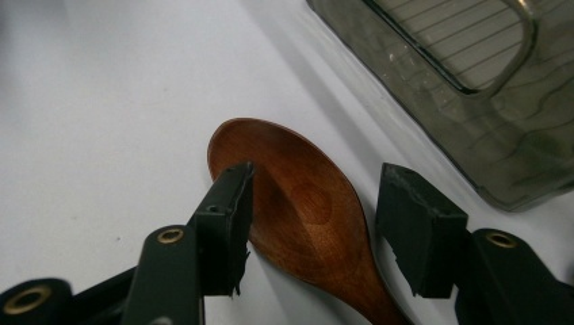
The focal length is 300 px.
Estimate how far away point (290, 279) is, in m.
0.101
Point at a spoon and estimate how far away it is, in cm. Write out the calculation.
Location: (309, 234)
Edges: (263, 254), (357, 198)
Apparent span = √((357 − 263)² + (254 − 198)²) = 109 px
Physical span ≈ 3.5 cm
Depth = focal length × physical span ÷ apparent span = 300 × 3.5 ÷ 109 = 9.6 cm
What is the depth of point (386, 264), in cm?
9.0
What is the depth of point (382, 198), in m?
0.089
